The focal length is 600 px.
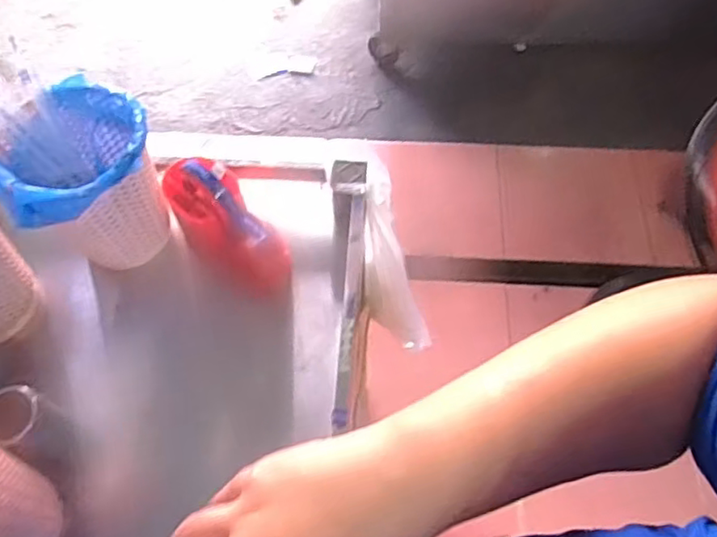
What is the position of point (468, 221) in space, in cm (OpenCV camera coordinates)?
(32.0, -13.7, 173.4)

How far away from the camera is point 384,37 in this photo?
6.320 ft

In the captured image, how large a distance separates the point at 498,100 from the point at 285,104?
76.0cm

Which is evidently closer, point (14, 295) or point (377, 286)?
point (14, 295)

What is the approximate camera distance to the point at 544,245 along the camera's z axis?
166.7 cm

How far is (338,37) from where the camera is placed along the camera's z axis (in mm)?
2123

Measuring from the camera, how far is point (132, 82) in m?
2.040

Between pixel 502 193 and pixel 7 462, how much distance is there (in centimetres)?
149.0

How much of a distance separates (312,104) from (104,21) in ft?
3.000

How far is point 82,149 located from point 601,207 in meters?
1.450

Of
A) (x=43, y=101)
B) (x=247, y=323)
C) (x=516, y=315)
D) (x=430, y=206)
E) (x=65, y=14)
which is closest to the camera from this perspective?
(x=43, y=101)

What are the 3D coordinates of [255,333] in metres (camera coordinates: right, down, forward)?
(-0.119, 0.075, 0.689)

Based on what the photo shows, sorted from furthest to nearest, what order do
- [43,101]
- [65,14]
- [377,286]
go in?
[65,14]
[377,286]
[43,101]

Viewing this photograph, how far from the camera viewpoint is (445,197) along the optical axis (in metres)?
1.748

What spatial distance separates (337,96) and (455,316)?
33.91 inches

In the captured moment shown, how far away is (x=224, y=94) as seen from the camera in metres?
1.998

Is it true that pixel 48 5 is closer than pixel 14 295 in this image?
No

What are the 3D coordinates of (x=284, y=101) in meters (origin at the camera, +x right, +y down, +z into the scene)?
(-0.240, -0.548, 1.951)

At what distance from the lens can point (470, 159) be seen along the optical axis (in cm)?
176.8

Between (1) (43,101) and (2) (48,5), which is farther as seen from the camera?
(2) (48,5)

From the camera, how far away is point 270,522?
10.80 inches

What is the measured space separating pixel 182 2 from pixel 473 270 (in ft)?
5.009

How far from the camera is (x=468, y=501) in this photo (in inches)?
10.78
